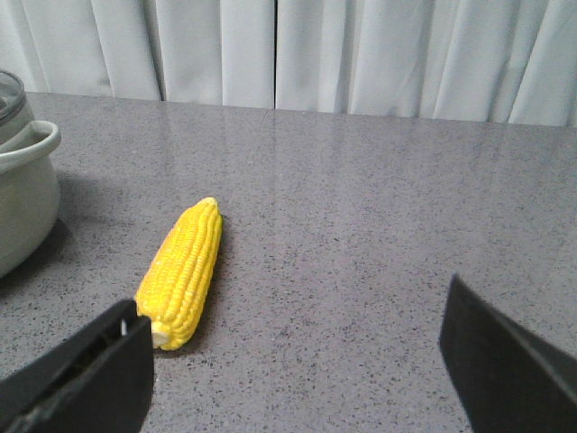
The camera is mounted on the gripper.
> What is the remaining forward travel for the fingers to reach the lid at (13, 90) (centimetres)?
31.2 centimetres
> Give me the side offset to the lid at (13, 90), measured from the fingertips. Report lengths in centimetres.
left 24.9 centimetres
